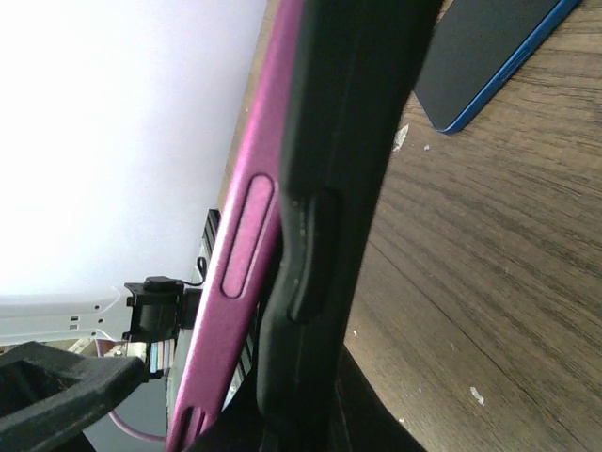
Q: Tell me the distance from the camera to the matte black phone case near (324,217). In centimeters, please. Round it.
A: 4 cm.
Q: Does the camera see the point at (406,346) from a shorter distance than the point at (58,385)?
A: No.
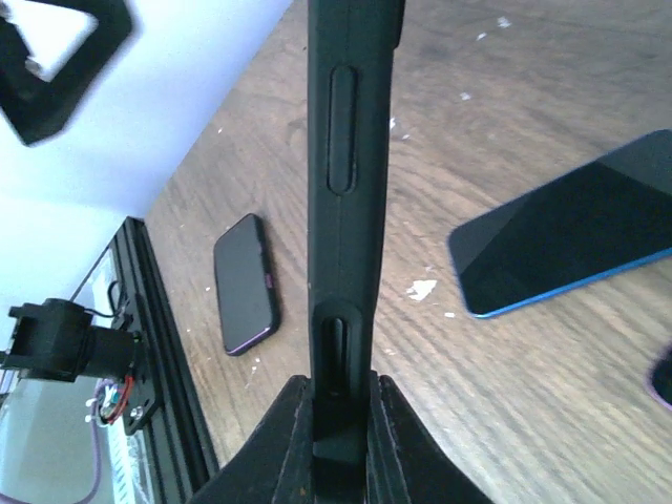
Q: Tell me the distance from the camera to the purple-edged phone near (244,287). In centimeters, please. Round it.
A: 43 cm.
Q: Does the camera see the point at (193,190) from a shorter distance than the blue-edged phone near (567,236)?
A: No.
